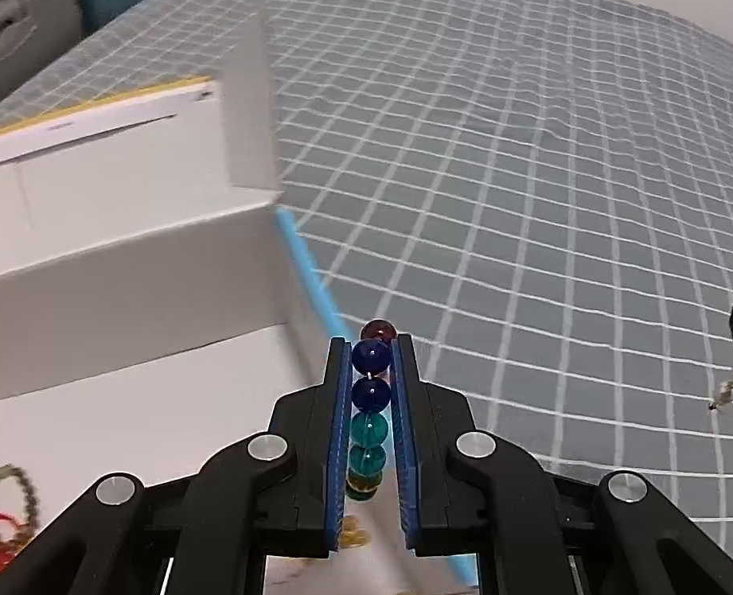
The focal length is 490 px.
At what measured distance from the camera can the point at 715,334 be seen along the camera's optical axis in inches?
15.11

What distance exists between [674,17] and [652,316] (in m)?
0.903

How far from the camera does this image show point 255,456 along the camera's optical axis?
0.073 m

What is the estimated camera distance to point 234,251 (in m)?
0.289

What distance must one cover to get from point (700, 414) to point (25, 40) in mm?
1093

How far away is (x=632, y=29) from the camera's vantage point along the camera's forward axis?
0.804 metres

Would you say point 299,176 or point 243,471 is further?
point 299,176

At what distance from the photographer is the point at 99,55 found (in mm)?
668

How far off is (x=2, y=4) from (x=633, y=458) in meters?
1.089

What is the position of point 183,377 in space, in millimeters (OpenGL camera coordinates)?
(-130, -59, -330)

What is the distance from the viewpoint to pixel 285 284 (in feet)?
1.075

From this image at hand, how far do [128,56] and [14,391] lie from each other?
0.619 m

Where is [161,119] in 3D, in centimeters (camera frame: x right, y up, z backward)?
(-20.6, 17.2, -43.4)

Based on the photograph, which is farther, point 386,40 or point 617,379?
point 386,40

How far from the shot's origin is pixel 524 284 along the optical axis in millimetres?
417

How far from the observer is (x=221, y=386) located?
13.00 inches

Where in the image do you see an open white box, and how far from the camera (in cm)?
(70,289), 25.4 cm

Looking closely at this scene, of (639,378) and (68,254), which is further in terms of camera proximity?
(639,378)
